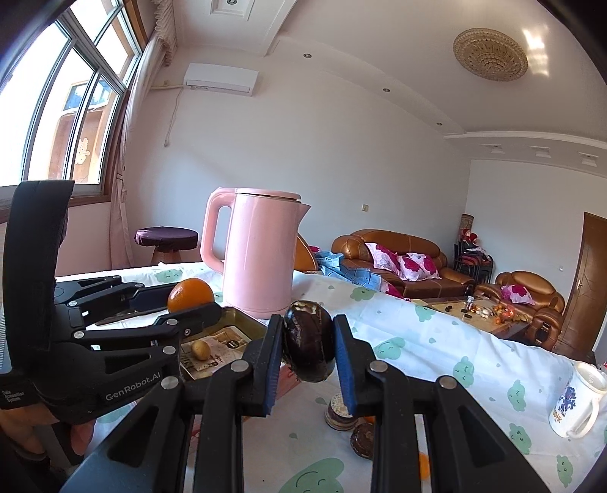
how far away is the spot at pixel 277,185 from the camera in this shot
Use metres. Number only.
2.48
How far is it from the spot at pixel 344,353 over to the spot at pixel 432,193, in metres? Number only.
4.05
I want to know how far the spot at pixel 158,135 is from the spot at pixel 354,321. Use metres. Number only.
2.61
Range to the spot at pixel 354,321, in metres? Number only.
0.42
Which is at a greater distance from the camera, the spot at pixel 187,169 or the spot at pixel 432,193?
spot at pixel 432,193
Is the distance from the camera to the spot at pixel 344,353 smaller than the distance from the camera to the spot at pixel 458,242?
yes
